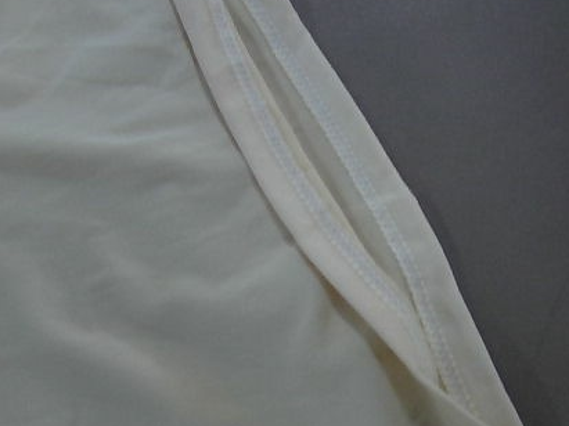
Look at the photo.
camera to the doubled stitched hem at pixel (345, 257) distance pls The range from the camera to the doubled stitched hem at pixel (345, 257) is 26.6 centimeters.
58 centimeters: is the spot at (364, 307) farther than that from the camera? no
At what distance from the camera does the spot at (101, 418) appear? The spot at (101, 418) sits 26.1 centimeters from the camera.
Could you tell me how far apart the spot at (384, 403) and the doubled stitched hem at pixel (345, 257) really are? The distance of the spot at (384, 403) from the doubled stitched hem at pixel (345, 257) is about 6.1 centimeters.
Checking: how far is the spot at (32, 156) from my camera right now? Along the camera's viewing axis, the spot at (32, 156) is 30.2 centimeters out.
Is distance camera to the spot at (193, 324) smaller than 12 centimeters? no
